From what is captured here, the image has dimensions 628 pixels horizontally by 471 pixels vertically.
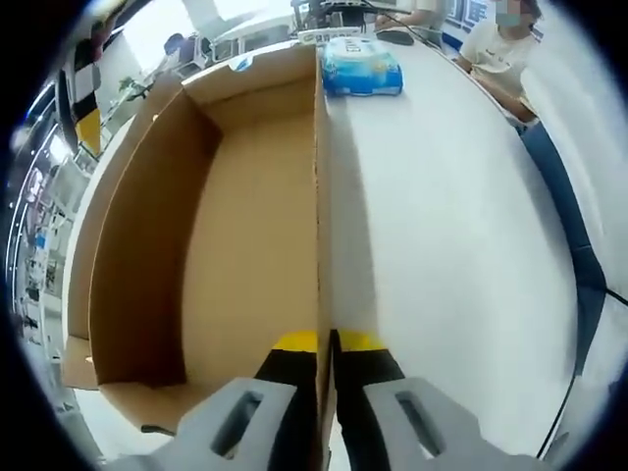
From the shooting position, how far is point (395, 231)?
0.150 m

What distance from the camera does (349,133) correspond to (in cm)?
19.2

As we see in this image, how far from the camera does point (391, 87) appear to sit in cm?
19.4

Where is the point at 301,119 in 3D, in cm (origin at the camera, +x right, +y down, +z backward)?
(-2.7, -13.6, -20.6)

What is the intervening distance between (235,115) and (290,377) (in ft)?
0.845

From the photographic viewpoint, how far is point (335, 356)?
0.083 m

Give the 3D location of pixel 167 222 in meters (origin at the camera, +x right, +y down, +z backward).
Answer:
(-0.143, -0.016, -0.148)

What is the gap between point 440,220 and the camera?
0.487 feet

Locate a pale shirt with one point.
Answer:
(500, 49)

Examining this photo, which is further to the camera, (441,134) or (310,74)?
(441,134)

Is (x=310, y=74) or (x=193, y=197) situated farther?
(x=193, y=197)

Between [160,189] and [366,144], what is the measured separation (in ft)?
0.655

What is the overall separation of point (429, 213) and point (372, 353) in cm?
11.9

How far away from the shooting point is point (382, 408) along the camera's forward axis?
1.83 inches

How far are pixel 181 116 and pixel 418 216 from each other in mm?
255

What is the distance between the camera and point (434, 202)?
154mm

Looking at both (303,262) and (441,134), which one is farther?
(441,134)

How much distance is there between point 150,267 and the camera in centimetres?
12.5

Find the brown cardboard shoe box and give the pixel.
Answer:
[245, 206]
